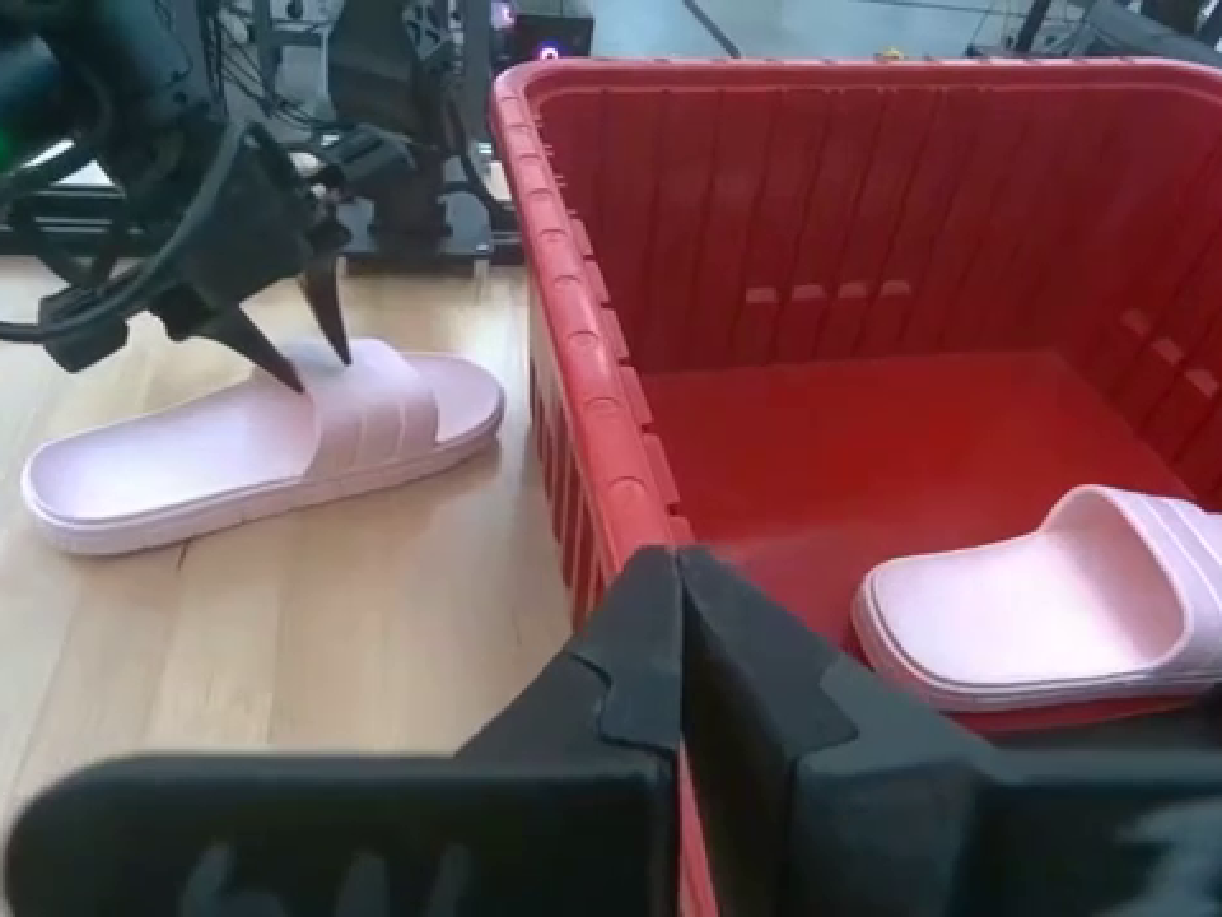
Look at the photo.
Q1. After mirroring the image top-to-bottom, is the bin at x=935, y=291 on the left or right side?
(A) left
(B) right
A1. (B) right

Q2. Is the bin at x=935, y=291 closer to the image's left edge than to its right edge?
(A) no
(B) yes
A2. (A) no

